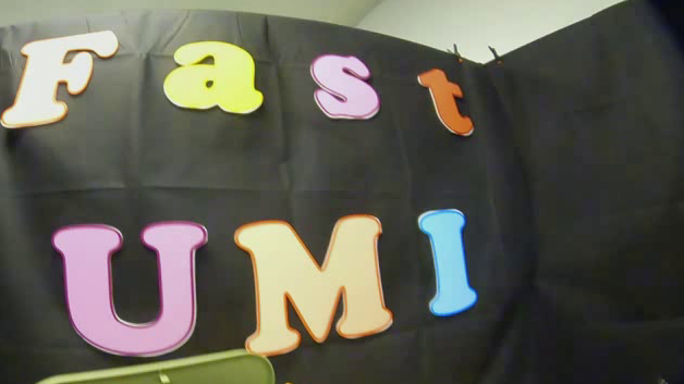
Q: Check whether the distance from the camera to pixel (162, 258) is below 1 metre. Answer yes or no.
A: Yes
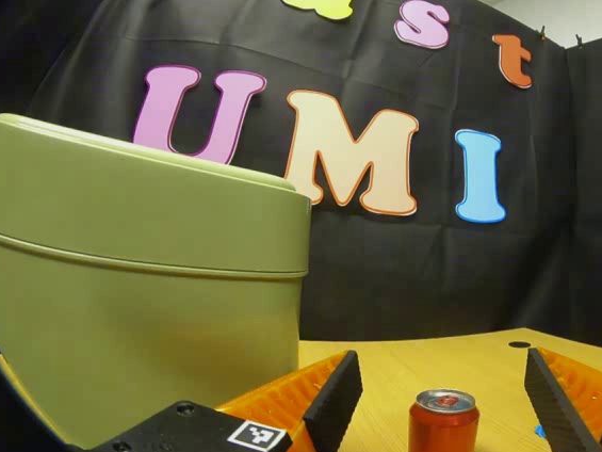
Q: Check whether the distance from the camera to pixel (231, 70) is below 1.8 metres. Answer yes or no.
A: Yes
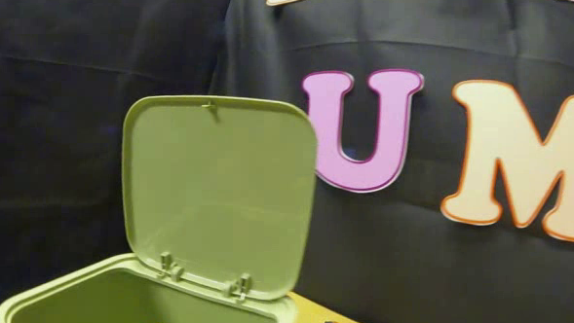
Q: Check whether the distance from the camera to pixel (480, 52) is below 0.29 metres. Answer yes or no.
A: No
